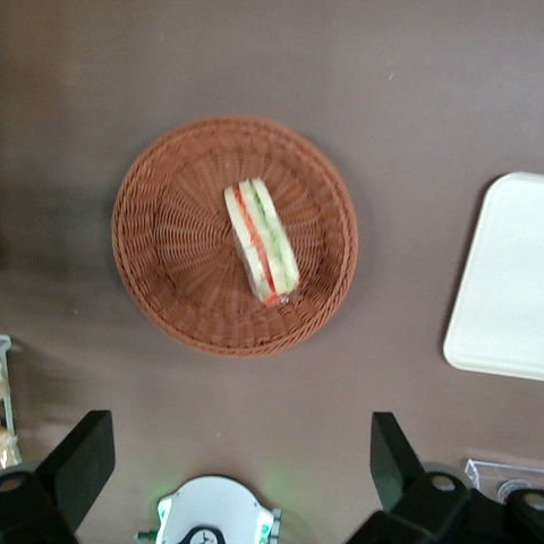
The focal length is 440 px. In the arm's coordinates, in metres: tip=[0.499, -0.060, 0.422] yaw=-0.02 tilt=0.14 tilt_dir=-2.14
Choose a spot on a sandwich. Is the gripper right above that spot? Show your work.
Sandwich: pixel (261, 240)
Going straight down, the gripper lands at: (287, 239)
Gap right in the picture ≈ -0.029 m
Gap up in the picture ≈ -0.001 m
Picture right, in the arm's axes = (cos(yaw), sin(yaw)) = (cos(-0.02), sin(-0.02)) = (1.000, -0.020)
Picture up, in the arm's axes = (-sin(yaw), cos(yaw)) = (0.020, 1.000)
Move = gap right × picture right + gap up × picture up = -0.029 × (1.000, -0.020) + (-0.001) × (0.020, 1.000) = (-0.029, 0.000) m
New position = tip + move = (0.499, -0.060) + (-0.029, 0.000) = (0.470, -0.060) m
Length of the move = √((-0.029)² + 0.000²) = 0.029 m
Lined up (within 0.02 m)? 0.029 ≥ 0.02, so no
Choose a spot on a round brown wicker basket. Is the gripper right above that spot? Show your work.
Round brown wicker basket: pixel (178, 261)
Going straight down, the gripper lands at: (287, 239)
Gap right in the picture ≈ -0.147 m
Gap up in the picture ≈ -0.044 m
Picture right, in the arm's axes = (cos(yaw), sin(yaw)) = (cos(-0.02), sin(-0.02)) = (1.000, -0.020)
Picture up, in the arm's axes = (-sin(yaw), cos(yaw)) = (0.020, 1.000)
Move = gap right × picture right + gap up × picture up = -0.147 × (1.000, -0.020) + (-0.044) × (0.020, 1.000) = (-0.148, -0.041) m
New position = tip + move = (0.499, -0.060) + (-0.148, -0.041) = (0.351, -0.101) m
Length of the move = √((-0.148)² + (-0.041)²) = 0.154 m
Lined up (within 0.02 m)? 0.154 ≥ 0.02, so no
